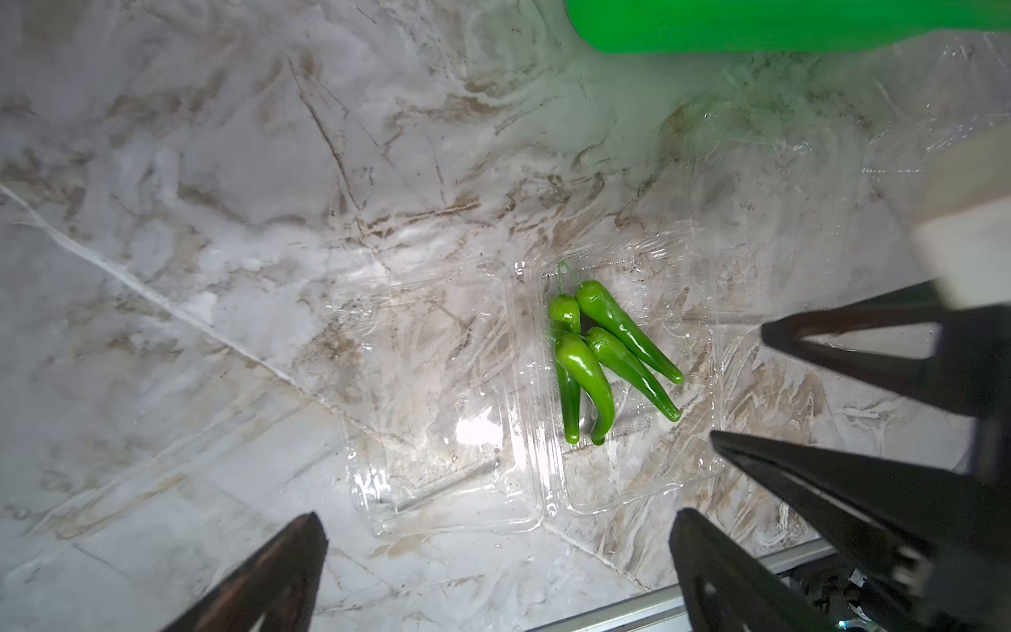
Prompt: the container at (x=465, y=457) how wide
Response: Approximately 0.191 metres

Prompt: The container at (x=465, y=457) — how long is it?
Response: Approximately 0.309 metres

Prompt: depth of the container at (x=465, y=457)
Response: Approximately 0.267 metres

